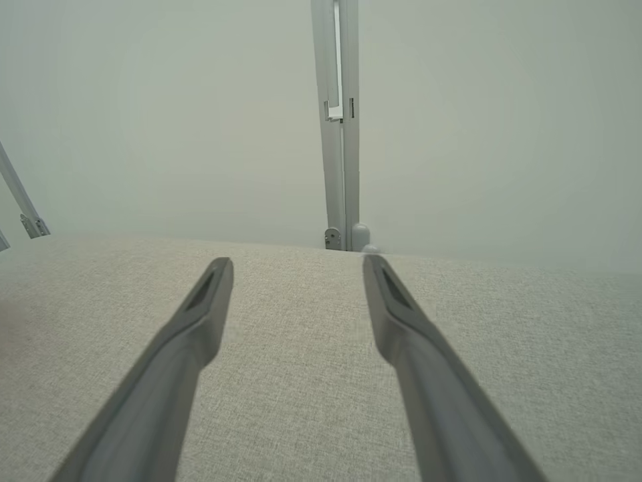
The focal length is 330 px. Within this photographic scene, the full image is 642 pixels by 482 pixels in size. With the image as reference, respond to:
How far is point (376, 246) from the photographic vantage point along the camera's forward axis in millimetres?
747

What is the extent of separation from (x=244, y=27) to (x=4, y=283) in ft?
1.843

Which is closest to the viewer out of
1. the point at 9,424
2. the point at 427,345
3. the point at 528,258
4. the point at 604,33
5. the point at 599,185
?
the point at 427,345

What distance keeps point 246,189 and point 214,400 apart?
56.4cm

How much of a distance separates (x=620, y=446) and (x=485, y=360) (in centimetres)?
8.5

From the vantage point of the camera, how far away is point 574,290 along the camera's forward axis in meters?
0.338

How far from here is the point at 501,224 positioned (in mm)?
654

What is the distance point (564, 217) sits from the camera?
0.619 meters

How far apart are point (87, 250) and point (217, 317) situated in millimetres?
510

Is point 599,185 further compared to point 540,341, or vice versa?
point 599,185

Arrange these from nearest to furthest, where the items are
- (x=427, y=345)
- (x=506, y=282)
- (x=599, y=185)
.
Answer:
(x=427, y=345), (x=506, y=282), (x=599, y=185)

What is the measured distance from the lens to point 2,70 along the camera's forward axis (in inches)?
29.16

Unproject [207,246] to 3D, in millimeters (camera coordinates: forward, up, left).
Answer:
(463, -8, 163)

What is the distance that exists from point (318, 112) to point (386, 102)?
122 millimetres

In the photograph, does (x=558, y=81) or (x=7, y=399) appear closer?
(x=7, y=399)

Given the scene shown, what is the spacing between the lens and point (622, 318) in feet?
0.989

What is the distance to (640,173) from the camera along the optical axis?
0.556m

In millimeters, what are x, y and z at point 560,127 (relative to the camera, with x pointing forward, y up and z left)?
(554, 180, -378)

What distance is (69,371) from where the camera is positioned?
0.267 m

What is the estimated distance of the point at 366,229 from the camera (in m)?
0.734

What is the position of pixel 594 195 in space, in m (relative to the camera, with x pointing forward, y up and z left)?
(0.589, 0.077, -0.457)

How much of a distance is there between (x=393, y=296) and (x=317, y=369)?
18.3cm

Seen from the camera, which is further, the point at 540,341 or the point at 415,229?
the point at 415,229
